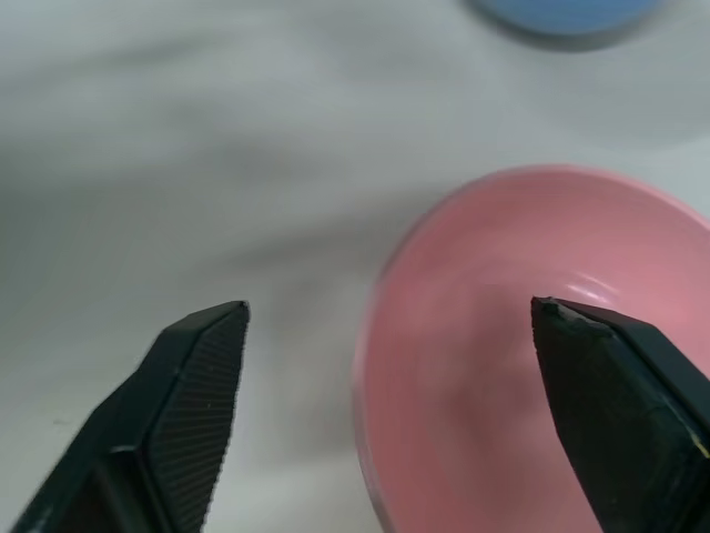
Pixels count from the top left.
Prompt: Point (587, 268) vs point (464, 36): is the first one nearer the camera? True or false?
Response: True

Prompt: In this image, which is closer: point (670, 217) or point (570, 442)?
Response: Point (570, 442)

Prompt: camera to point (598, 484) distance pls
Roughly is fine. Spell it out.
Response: Seventy-five millimetres

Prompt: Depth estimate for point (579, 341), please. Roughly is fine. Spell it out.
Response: Eighty millimetres

